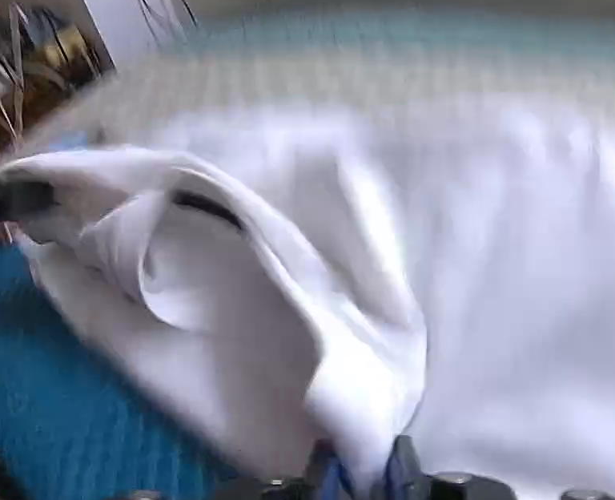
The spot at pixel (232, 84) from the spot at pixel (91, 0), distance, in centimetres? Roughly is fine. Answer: 50 centimetres
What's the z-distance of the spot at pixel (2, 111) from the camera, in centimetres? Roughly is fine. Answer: 78 centimetres
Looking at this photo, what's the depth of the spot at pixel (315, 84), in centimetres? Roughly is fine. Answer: 40 centimetres
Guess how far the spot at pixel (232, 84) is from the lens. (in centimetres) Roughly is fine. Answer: 46 centimetres
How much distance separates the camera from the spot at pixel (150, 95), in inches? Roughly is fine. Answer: 21 inches
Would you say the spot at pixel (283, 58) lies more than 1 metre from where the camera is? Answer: no
